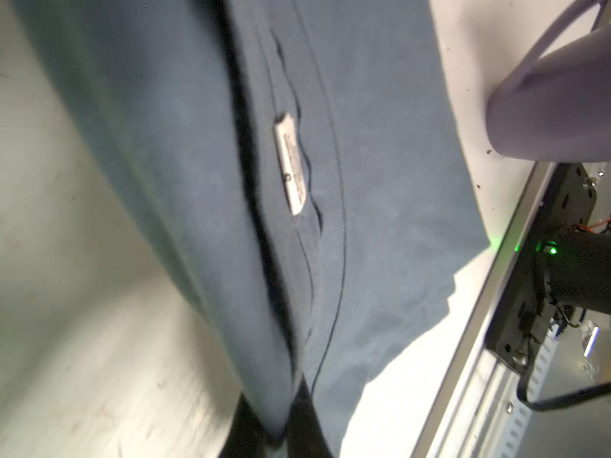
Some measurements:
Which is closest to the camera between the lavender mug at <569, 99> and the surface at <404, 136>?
Looking at the lavender mug at <569, 99> and the surface at <404, 136>, the camera sits closer to the surface at <404, 136>.
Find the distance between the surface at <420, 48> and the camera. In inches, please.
The range from the camera to the surface at <420, 48> is 5.9 in.
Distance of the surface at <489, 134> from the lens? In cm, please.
Relative to the camera, the surface at <489, 134> sits at a depth of 22.3 cm.
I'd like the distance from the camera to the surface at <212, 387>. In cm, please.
The surface at <212, 387> has a depth from the camera of 13.1 cm.
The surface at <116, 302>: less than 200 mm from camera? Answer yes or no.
yes
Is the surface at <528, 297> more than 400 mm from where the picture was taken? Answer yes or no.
no
